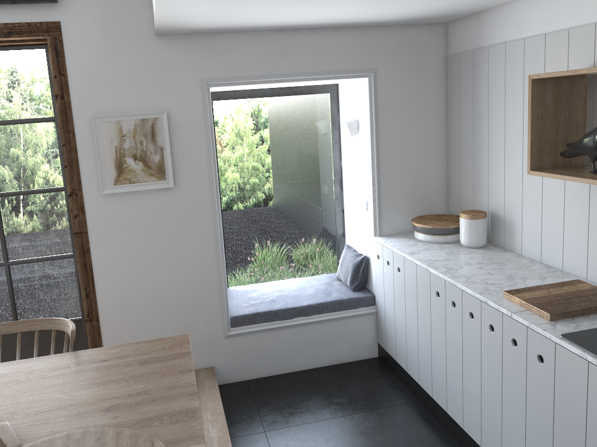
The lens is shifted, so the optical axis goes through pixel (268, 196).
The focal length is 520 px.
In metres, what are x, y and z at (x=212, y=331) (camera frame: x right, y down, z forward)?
(-0.37, 0.90, 3.41)

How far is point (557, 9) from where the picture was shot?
2.50 m

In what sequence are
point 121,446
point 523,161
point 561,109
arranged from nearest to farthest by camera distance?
point 121,446, point 561,109, point 523,161

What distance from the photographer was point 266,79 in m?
3.23

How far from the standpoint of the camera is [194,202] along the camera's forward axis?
3.26 meters

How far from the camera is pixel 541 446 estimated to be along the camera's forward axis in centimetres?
206

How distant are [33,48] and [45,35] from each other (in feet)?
0.60

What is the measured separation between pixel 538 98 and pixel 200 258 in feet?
6.93

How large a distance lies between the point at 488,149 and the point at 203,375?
7.48 feet

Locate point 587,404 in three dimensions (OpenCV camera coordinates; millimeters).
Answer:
(1122, 736, 1811)

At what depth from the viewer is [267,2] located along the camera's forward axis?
2.36m

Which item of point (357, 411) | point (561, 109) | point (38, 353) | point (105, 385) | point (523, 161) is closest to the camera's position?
point (105, 385)

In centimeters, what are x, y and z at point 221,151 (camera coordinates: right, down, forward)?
(-35, -34, 384)

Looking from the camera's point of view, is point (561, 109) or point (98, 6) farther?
point (98, 6)

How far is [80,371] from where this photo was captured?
6.33 ft

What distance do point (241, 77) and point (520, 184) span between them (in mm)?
1746

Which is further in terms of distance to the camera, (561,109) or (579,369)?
(561,109)

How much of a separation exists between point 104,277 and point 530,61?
8.96ft

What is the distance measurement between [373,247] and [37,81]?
241cm

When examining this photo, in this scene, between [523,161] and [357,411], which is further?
[357,411]

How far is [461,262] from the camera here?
9.44 feet

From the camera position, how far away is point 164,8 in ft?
7.62

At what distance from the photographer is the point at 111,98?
10.0ft
